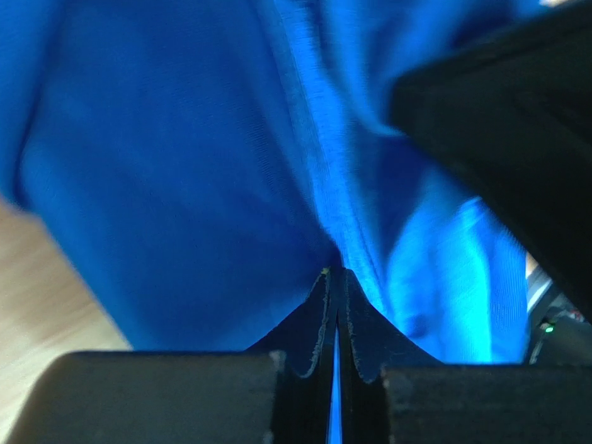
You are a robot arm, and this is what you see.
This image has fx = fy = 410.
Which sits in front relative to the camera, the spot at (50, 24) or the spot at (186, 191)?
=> the spot at (50, 24)
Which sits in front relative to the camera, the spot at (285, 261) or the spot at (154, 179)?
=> the spot at (154, 179)
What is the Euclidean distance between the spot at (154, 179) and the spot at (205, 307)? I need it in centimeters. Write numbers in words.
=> four centimetres
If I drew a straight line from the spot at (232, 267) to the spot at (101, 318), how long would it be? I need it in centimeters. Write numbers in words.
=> four centimetres
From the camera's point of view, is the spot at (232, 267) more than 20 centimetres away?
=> no
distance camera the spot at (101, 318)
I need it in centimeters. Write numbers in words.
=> twelve centimetres
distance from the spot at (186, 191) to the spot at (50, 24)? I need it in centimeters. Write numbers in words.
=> four centimetres
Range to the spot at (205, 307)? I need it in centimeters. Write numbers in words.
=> twelve centimetres
